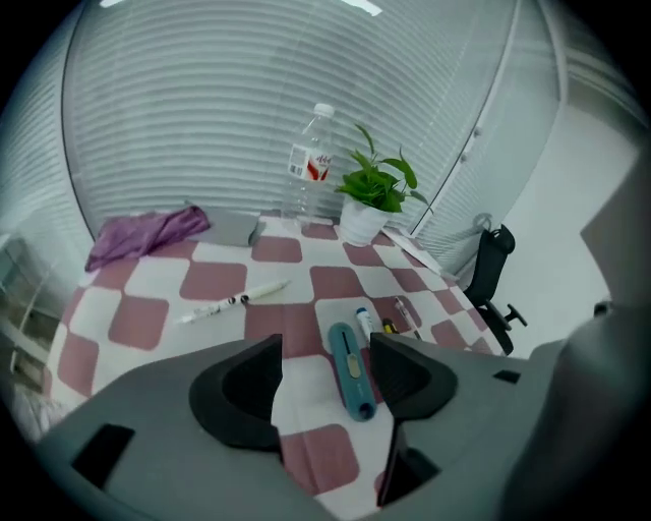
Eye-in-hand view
Operator: How far away from the viewer does the white marker at pixel column 365, row 325 sit? Roughly is fine. Tell me briefly.
Robot: Roughly 18 cm from the viewpoint.
Operator: How far apart, point to point, are the slim white pen at pixel column 405, row 309 and the teal utility knife at pixel column 350, row 368? Roughly is fine. Tell me briefly.
Robot: It's about 14 cm.
Operator: What's the camera depth reading for the yellow pen at pixel column 388, row 327? Roughly is fine. Tell me briefly.
Robot: About 19 cm.
Operator: the camera and the slim white pen at pixel column 405, row 309 more than 10 cm apart? Reply YES or NO.
Robot: YES.
Operator: Estimate how far from the lens pixel column 319, row 169 is. Roughly is fine. Tell me briefly.
Robot: Maybe 23 cm.
Operator: Compared to pixel column 417, row 337, how much farther from the lens is pixel column 450, row 253? Roughly is fine. Tell me briefly.
Robot: Pixel column 450, row 253 is farther by 72 cm.
Operator: Between pixel column 334, row 265 and pixel column 280, row 386, which is further from where the shot was taken? Tell me briefly.
Robot: Probably pixel column 334, row 265.
